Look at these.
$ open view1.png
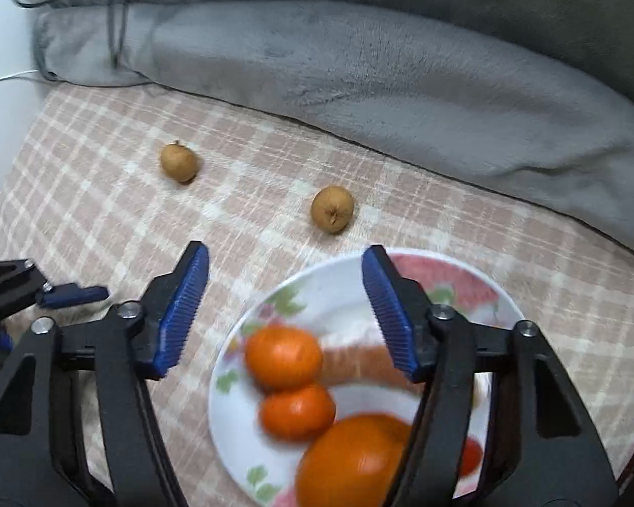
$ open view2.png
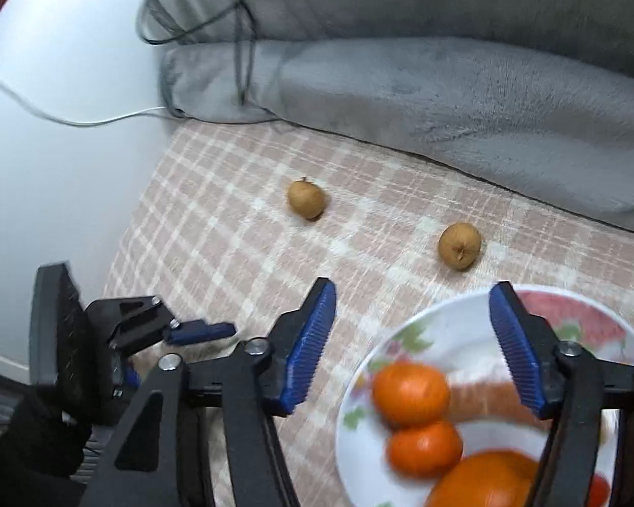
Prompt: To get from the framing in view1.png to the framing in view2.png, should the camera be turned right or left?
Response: left

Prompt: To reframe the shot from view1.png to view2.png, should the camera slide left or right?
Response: left

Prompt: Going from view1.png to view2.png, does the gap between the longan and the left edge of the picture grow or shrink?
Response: grow

